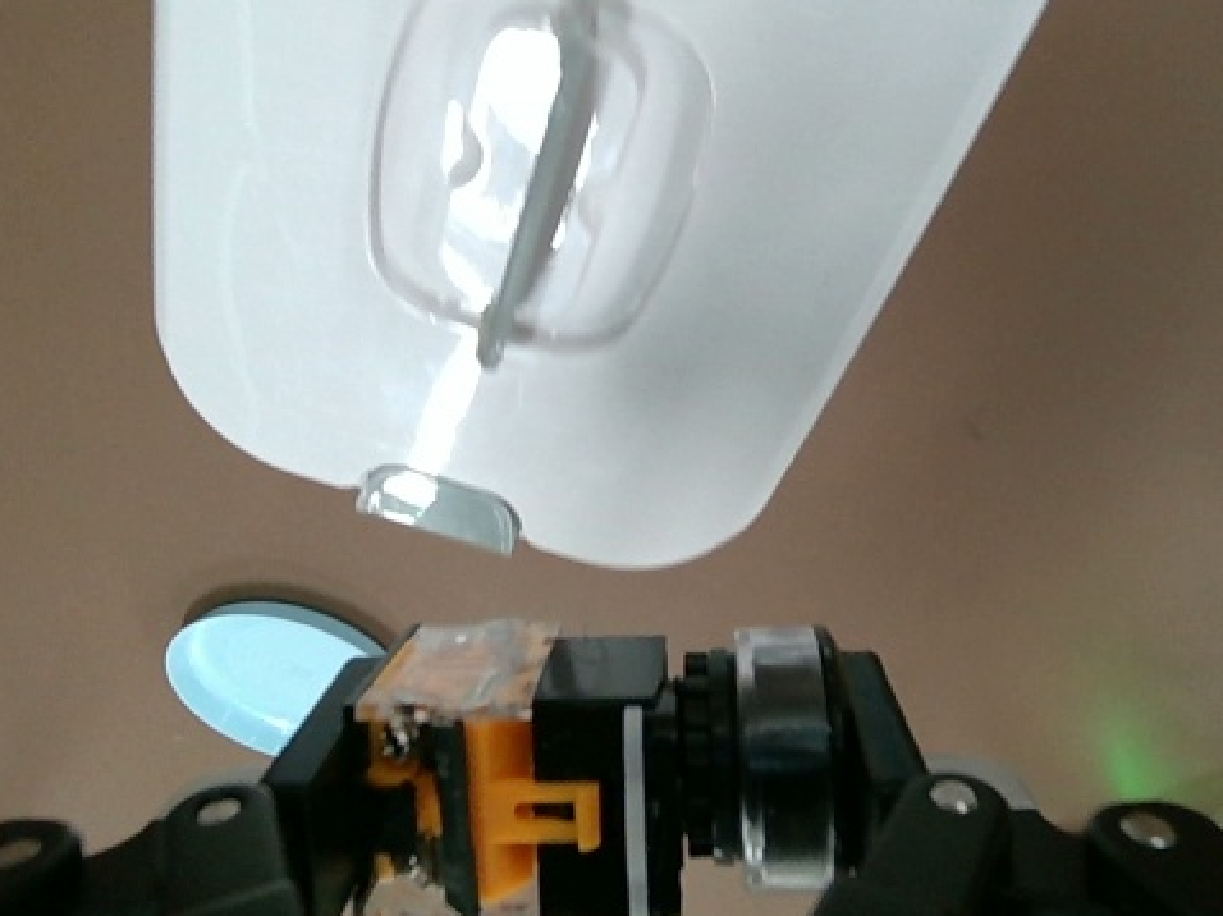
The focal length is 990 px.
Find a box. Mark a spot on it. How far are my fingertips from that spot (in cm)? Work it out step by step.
Where the fingertips would meet: at (610, 692), depth ~ 16.4 cm
Box: at (825, 21), depth ~ 27.1 cm
Forward = object depth - fingertip depth = 27.1 - 16.4 = 10.7 cm
Right of the fingertips ~ 5.2 cm
Down from the fingertips ~ -14.5 cm
Straight-line distance = sqrt(forward**2 + right**2 + down**2) = sqrt(10.7**2 + 5.2**2 + (-14.5)**2) = 18.8 cm
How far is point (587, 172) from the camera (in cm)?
30.6
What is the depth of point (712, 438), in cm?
36.4
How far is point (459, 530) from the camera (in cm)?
40.2
